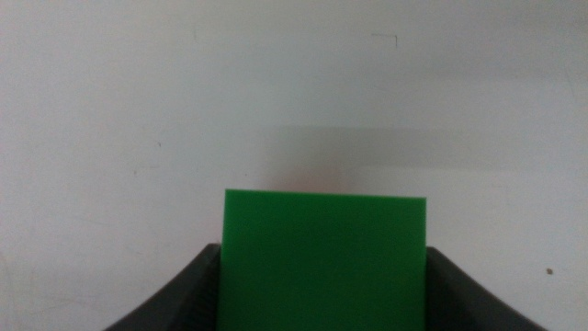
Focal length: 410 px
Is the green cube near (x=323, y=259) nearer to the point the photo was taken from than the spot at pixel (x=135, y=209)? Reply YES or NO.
YES
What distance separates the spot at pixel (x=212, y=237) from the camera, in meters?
Close to 0.222m.
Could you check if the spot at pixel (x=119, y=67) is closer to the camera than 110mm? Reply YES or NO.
NO
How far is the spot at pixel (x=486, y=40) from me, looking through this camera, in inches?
9.7in.
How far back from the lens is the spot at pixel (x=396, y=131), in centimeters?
About 23.5cm.
